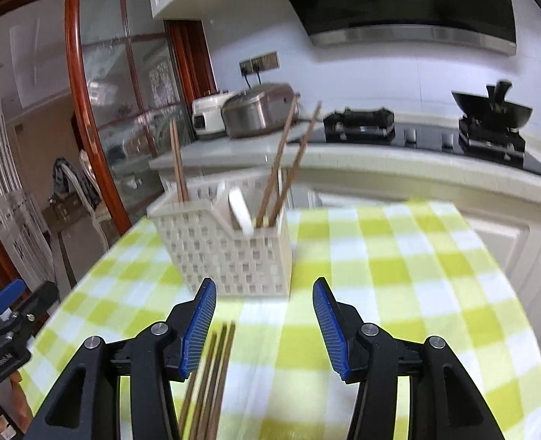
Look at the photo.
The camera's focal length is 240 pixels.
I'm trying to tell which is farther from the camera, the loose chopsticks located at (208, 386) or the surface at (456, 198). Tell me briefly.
The surface at (456, 198), I'd say.
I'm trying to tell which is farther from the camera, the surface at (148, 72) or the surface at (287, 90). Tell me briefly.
The surface at (148, 72), I'd say.
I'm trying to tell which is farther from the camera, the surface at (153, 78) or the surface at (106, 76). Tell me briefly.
The surface at (153, 78), I'd say.
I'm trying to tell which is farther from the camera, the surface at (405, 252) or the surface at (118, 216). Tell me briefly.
The surface at (118, 216), I'd say.
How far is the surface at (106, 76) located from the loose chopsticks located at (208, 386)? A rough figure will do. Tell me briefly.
Close to 1.40 meters.
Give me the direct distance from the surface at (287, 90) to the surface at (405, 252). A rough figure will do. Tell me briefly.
0.85 meters or so.
